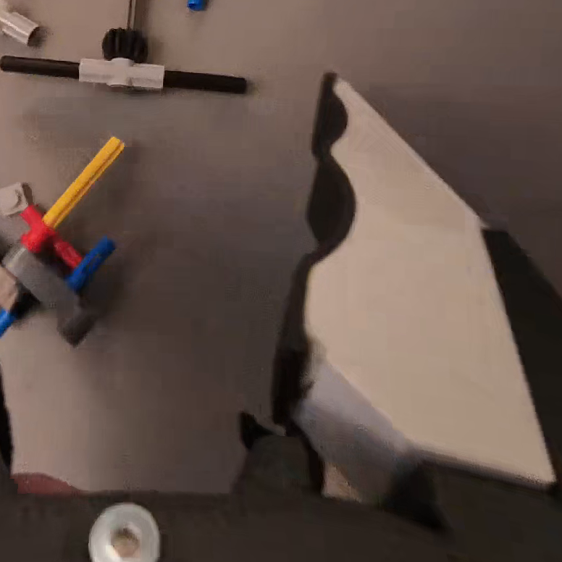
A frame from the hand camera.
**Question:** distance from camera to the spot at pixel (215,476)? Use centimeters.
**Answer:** Around 17.3 cm

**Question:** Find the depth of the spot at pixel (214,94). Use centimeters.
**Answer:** Around 16.4 cm

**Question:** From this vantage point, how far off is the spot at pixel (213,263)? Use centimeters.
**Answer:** Around 16.8 cm

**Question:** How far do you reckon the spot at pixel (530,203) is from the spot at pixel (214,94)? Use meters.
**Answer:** Around 0.091 m

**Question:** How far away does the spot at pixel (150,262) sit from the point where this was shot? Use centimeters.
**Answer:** Around 16.5 cm

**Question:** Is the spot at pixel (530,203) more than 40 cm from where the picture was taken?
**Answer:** No

